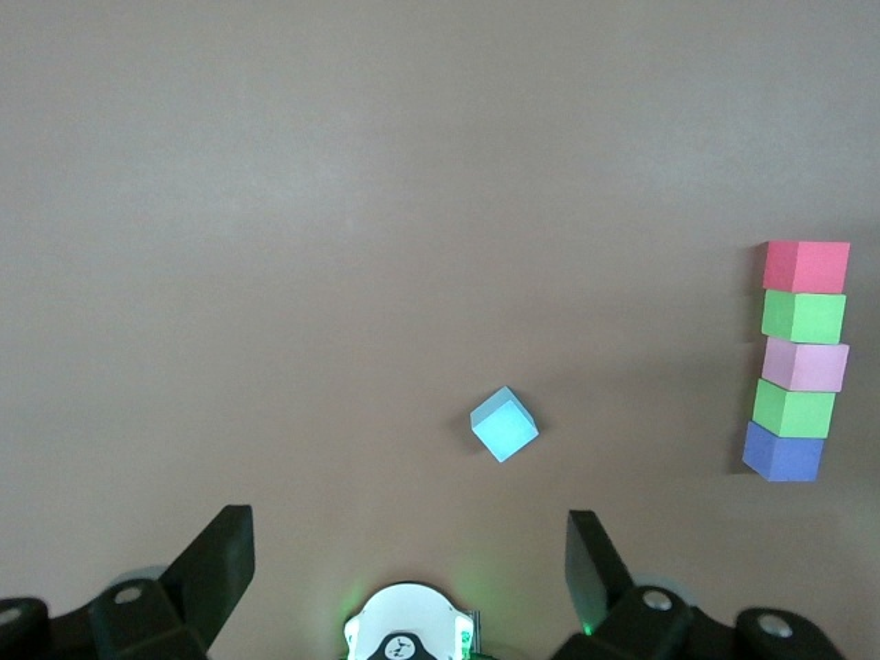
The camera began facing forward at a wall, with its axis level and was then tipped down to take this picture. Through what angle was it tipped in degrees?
80°.

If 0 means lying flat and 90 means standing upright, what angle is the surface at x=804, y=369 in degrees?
2°.

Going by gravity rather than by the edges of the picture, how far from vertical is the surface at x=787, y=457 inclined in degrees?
90°.

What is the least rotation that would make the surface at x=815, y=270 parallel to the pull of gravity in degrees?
88°.

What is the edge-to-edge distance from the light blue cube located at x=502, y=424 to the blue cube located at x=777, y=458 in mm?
292 mm.

